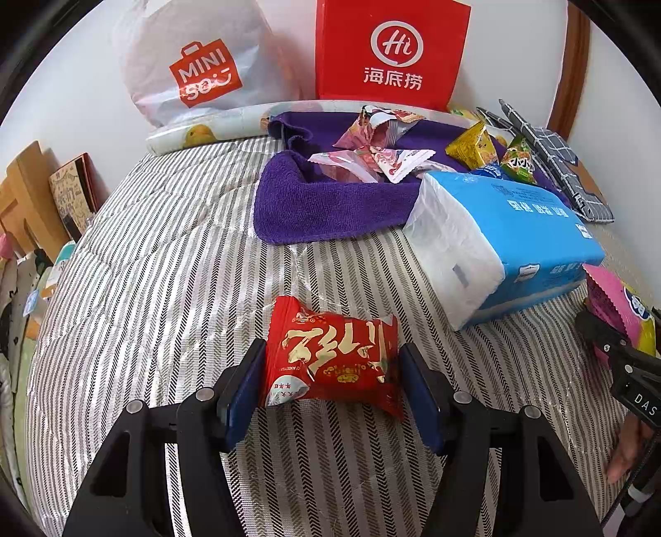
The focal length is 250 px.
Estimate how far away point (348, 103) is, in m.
0.288
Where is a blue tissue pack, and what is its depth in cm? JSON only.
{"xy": [496, 247], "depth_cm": 9.9}
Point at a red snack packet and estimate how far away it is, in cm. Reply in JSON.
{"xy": [334, 357], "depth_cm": 9.5}
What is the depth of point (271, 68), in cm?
25.0
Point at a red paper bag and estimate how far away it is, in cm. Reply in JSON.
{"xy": [398, 66], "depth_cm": 28.1}
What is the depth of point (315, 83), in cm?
37.5
